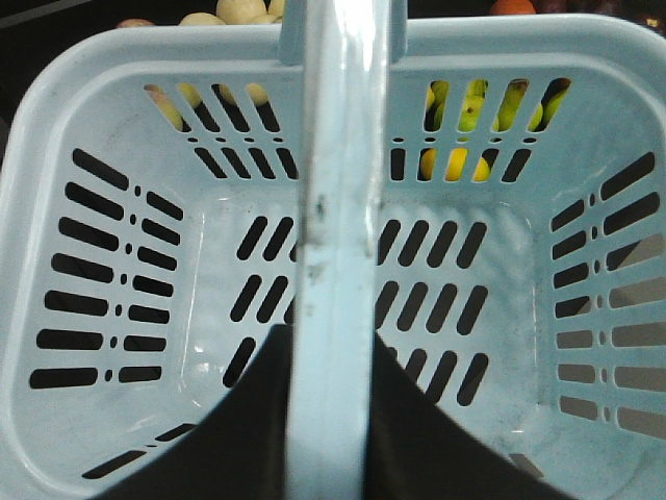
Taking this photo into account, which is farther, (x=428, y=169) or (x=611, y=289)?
(x=428, y=169)

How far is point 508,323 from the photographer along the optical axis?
1.032 feet

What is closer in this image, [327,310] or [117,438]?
[327,310]

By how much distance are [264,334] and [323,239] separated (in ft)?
0.84

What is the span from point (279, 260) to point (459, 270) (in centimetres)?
11.7

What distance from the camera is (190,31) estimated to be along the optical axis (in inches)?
8.75

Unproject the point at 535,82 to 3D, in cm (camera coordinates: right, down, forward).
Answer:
(9.2, -6.2, 22.1)

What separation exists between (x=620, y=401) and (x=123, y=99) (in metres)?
0.27

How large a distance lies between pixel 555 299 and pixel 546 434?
0.07 meters

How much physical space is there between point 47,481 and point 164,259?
0.15 m

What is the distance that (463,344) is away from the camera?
0.32 meters

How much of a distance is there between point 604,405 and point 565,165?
0.12 metres

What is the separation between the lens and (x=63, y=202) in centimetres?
24.2

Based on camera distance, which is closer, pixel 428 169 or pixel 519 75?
pixel 519 75

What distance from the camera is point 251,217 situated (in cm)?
35.5

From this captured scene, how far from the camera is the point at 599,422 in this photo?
24.6 centimetres

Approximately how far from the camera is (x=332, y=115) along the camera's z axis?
0.09m

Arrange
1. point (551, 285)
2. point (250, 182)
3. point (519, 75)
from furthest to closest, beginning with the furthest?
1. point (250, 182)
2. point (551, 285)
3. point (519, 75)

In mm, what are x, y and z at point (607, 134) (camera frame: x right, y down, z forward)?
(126, -42, 229)

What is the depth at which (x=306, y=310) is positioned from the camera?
0.279 feet

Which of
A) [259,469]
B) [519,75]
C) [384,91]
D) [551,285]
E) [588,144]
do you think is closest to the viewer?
[259,469]

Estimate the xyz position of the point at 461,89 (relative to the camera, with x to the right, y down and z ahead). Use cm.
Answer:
(6.2, -6.2, 22.9)

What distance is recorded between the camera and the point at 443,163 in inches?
11.87
